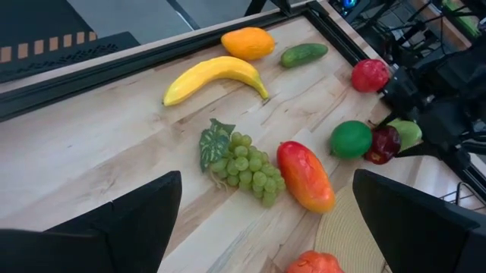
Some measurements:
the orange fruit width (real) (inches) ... 2.3
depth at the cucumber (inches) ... 21.0
